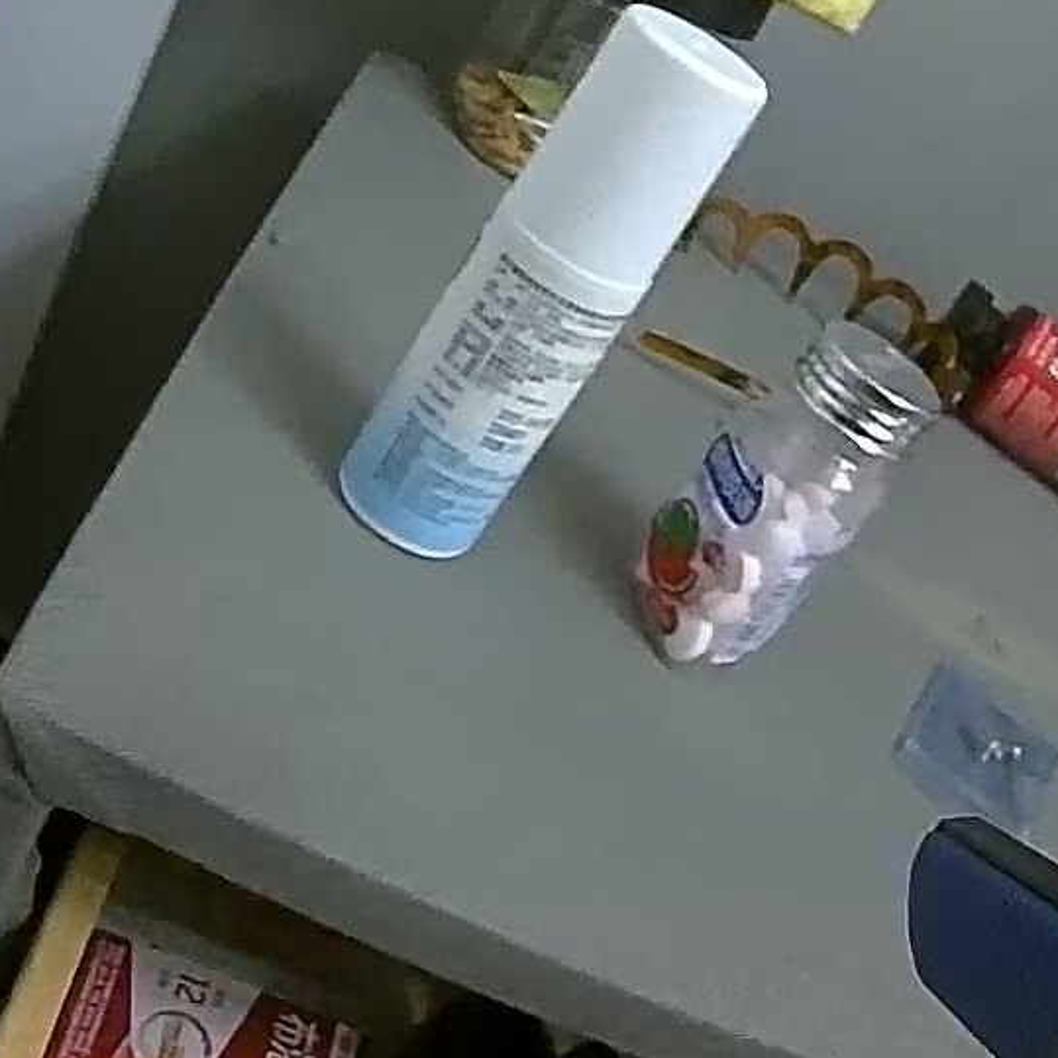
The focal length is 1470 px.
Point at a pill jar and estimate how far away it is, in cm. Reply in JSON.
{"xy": [780, 519], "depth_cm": 30.7}
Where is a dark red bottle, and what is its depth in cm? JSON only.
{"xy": [1055, 401], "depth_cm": 50.1}
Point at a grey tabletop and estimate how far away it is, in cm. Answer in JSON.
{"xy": [289, 656], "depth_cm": 26.3}
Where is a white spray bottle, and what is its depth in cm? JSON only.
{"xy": [544, 303], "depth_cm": 27.7}
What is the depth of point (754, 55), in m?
0.546
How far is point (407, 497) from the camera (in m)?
0.300
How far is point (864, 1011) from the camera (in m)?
0.252
